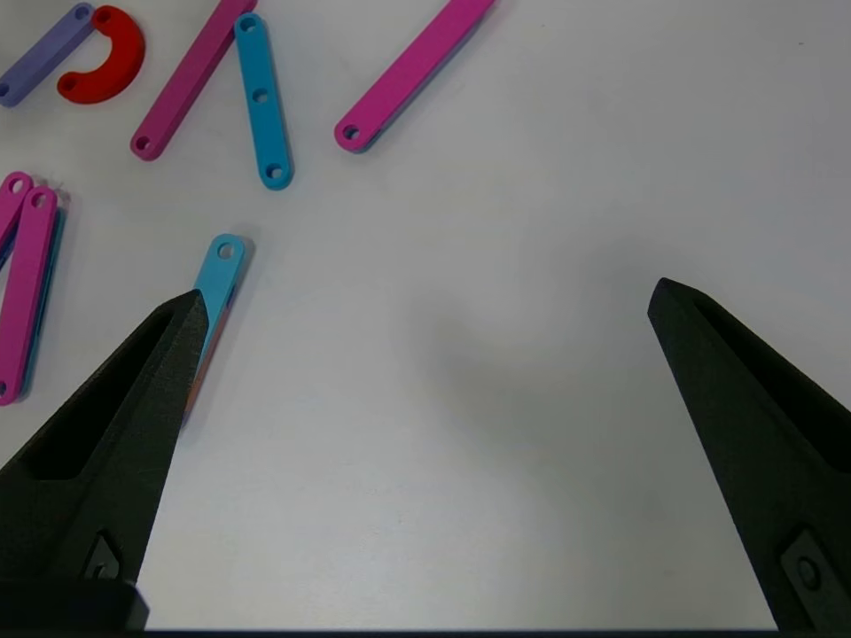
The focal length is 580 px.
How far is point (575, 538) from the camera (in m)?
0.266
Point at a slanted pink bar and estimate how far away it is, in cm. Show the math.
Position in the image: (39, 209)
Edge pixels: (0, 405), (45, 187)
Span in the image = sqrt((45 - 0)^2 + (405 - 187)^2) = 223 px
Real span ≈ 12.9 cm
Depth = focal length * real span / span in the image = 580 * 12.9 / 223 = 33.6 cm
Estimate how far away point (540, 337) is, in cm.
29.0
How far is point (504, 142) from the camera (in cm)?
31.7
